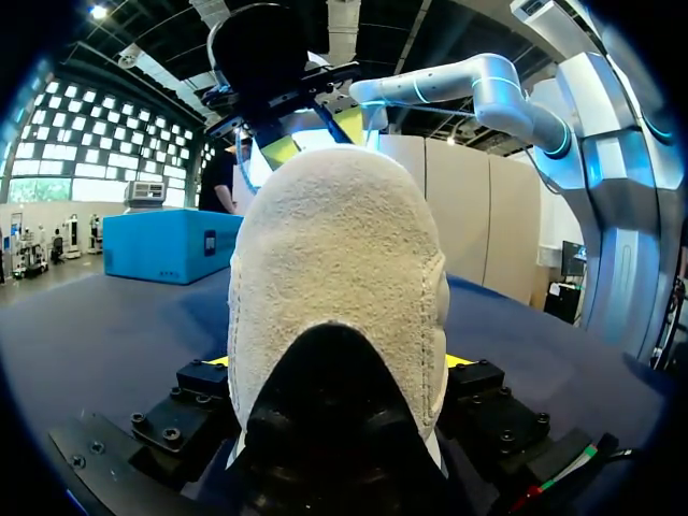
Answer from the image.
Compare the depth of the spot at column 443, row 132 and the spot at column 461, row 229. Which is farther?
A. the spot at column 461, row 229
B. the spot at column 443, row 132
-> B. the spot at column 443, row 132
how far is it the spot at column 461, row 229 to the spot at column 415, row 167
A. 1.61 m
B. 0.39 m
C. 0.79 m
-> C. 0.79 m
Is the spot at column 419, row 152 farther from the camera than the spot at column 171, row 153?
A. Yes
B. No
-> B. No
In three-dimensional space, how far apart are the spot at column 443, row 132 and the spot at column 464, row 252?
A. 2.28 m
B. 4.53 m
-> B. 4.53 m
What's the distance from my viewpoint to the spot at column 522, row 169?
A. 0.43 m
B. 0.91 m
C. 1.93 m
-> C. 1.93 m
Calculate the distance from the spot at column 171, row 153 to the spot at column 419, row 152.
A. 6.56 m
B. 3.71 m
C. 1.18 m
D. 2.09 m
-> A. 6.56 m
